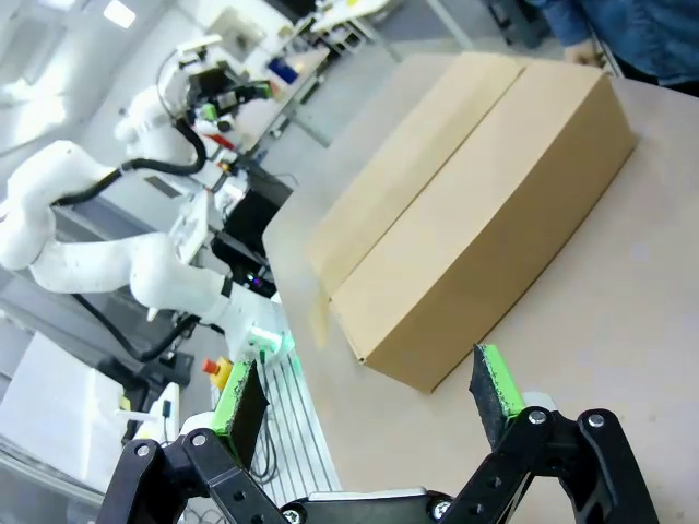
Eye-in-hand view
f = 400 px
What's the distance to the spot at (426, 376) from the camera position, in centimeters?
41.4 centimeters
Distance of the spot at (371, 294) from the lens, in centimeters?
42.3 centimeters
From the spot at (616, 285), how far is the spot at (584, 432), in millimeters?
300 millimeters
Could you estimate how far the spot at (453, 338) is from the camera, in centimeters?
39.9 centimeters
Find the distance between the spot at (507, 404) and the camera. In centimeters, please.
9.8 centimeters
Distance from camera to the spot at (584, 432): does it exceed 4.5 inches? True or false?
False
